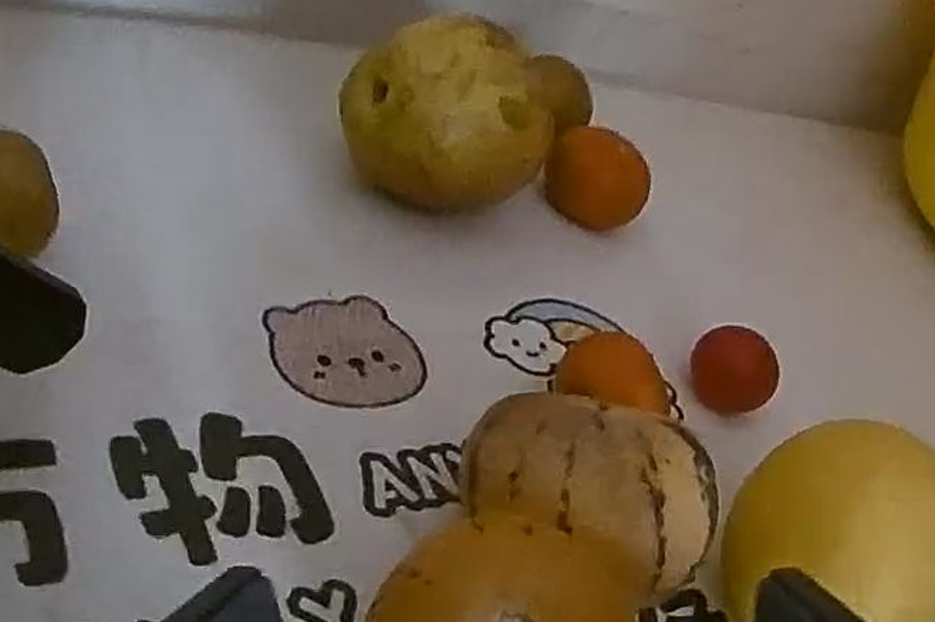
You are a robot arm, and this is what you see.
1. Give your best guess for how wide the big yellow-green fruit near (446, 127) is. (Unit: inches) Number only.
2.0
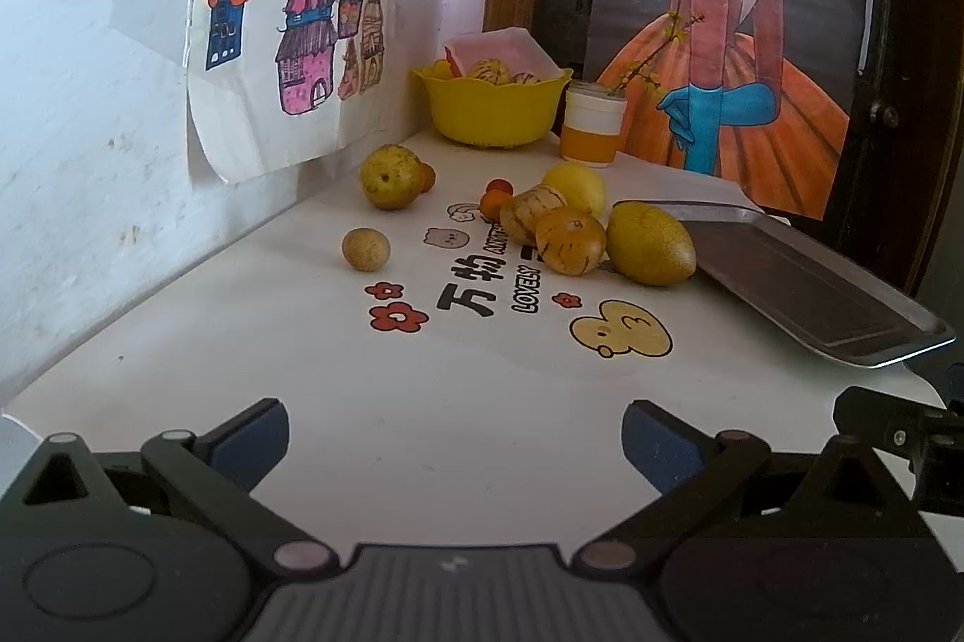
2. Give your best guess for how wide the orange round fruit near (570, 238) is. (Unit: inches) Number only.
1.8
